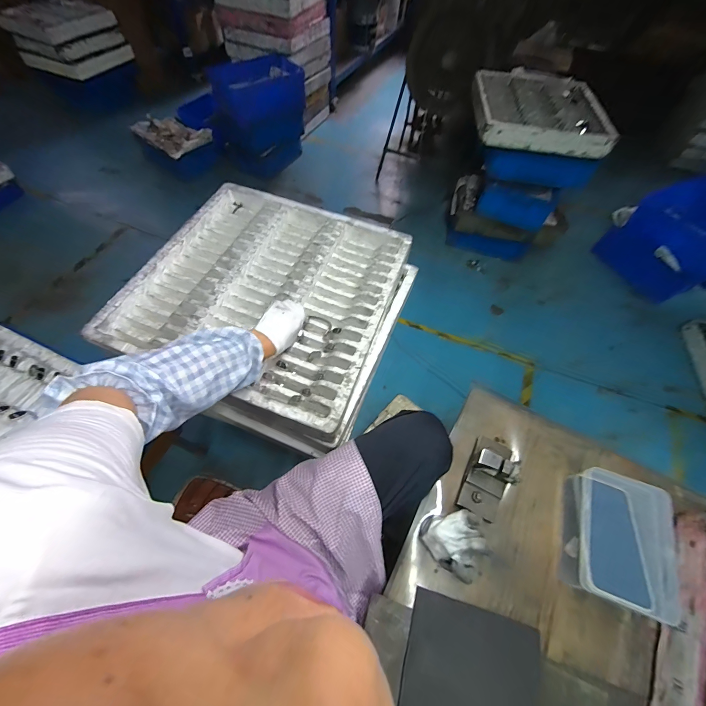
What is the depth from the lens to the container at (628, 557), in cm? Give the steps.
Opposite edges: (568, 478), (678, 626)
Actual size across the line of sight ≈ 28.5 cm
Size in pixels = √((678 - 568)² + (626 - 478)²) = 184 px
Focal length ≈ 320 px
Distance from the camera = focal length · actual size / size in pixels = 320 · 28.5 / 184 = 49.6 cm
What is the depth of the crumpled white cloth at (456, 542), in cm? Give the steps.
Opposite edges: (464, 509), (464, 583)
Actual size across the line of sight ≈ 11.3 cm
Size in pixels = 583 - 509 = 74 px
Distance from the camera = focal length · actual size / size in pixels = 320 · 11.3 / 74 = 48.9 cm
